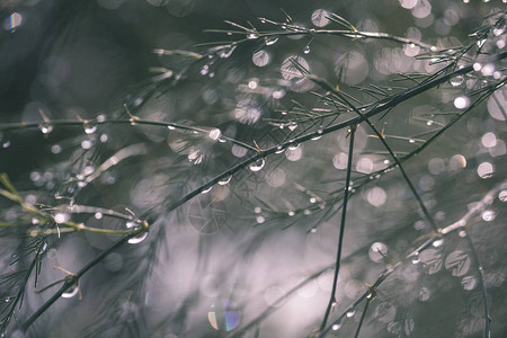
(1) Guess the length of the plant stem located at [340, 234]. Reply in plain English.
Solution: Best guess, 3.6 centimeters.
(2) Please tell me the depth of the plant stem located at [340, 234] as seen from the camera. Reply in plain English.
Solution: Estimated at 12.6 centimeters.
